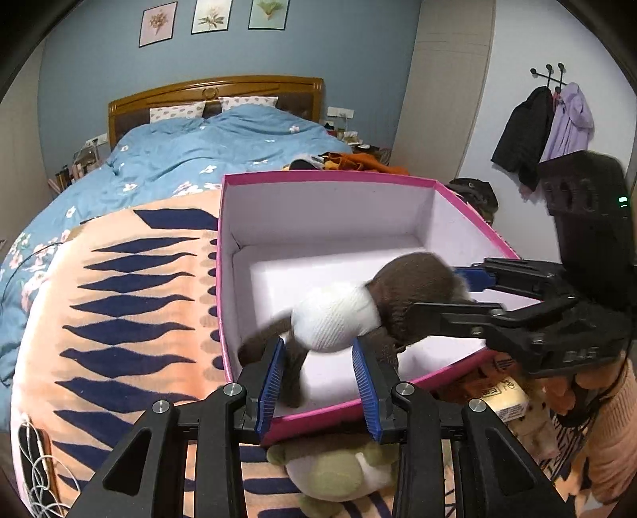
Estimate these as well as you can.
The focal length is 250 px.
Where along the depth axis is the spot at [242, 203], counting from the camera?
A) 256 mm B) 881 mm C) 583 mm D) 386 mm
A) 256 mm
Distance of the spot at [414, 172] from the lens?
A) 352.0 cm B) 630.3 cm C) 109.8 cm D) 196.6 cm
D) 196.6 cm
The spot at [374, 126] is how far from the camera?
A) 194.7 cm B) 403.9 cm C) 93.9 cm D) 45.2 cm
A) 194.7 cm
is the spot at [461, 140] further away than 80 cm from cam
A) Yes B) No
A) Yes
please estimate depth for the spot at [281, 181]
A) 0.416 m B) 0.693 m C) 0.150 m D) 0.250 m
D) 0.250 m
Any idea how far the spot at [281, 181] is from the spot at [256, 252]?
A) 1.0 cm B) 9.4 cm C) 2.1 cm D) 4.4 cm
B) 9.4 cm
